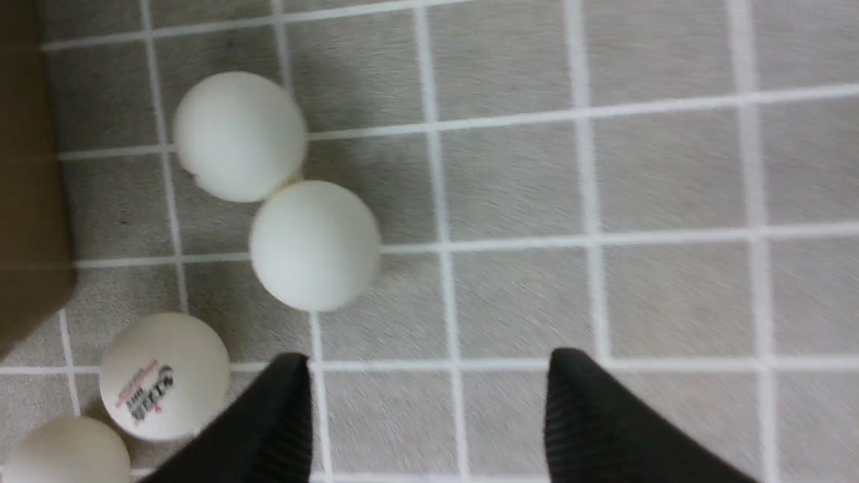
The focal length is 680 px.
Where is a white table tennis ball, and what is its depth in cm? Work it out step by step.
Position in the image: (164, 368)
Opposite edges: (164, 313), (164, 440)
Size in the image = 440 − 313 = 127 px
True size ≈ 4.0 cm
Distance = focal length × true size ÷ size in the image = 680 × 4.0 ÷ 127 = 21.4 cm
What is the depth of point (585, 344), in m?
0.225
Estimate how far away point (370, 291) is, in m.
0.237
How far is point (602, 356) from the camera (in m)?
0.225
